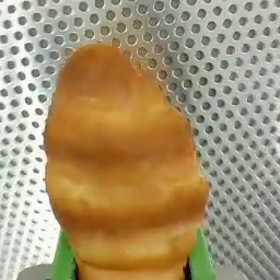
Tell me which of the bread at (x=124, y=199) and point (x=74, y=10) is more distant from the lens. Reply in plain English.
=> Point (x=74, y=10) is further away.
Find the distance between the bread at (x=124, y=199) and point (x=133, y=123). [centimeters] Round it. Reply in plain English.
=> Roughly 2 cm in a straight line.
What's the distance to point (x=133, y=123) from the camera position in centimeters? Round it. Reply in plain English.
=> It's roughly 11 cm from the lens.
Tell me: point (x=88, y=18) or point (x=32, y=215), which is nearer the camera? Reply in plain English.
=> Point (x=88, y=18) is the nearer one.
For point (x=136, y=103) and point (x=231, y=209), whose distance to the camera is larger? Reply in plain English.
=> Point (x=231, y=209) is the farther one.
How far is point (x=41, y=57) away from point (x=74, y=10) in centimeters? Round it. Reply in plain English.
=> Straight line: 3 cm.
